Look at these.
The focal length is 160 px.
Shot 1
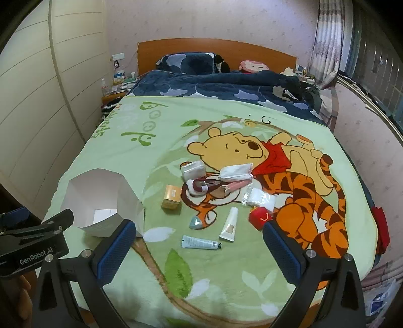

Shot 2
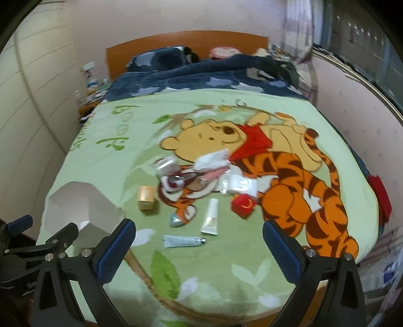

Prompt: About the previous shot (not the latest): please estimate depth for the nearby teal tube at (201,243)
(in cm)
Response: approx. 40.8 centimetres

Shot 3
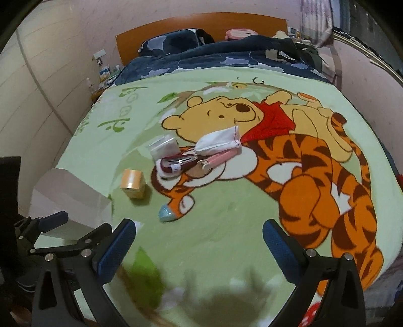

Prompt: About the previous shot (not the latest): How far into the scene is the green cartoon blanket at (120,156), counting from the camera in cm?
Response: approx. 59.4 centimetres

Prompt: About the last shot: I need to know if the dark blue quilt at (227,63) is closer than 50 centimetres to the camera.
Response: no

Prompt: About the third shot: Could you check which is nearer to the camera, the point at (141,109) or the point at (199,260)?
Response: the point at (199,260)

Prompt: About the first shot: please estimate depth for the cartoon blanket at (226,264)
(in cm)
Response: approx. 37.2 centimetres

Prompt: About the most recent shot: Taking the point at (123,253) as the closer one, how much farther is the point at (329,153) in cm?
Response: approx. 28.2 centimetres

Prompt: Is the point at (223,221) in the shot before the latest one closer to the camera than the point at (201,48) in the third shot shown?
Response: yes

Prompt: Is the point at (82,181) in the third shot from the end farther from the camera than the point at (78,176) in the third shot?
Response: no

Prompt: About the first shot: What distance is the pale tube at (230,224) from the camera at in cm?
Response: approx. 43.1 centimetres

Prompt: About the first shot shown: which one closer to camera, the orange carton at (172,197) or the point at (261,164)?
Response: the orange carton at (172,197)

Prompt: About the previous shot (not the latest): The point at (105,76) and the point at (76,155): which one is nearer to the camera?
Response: the point at (76,155)

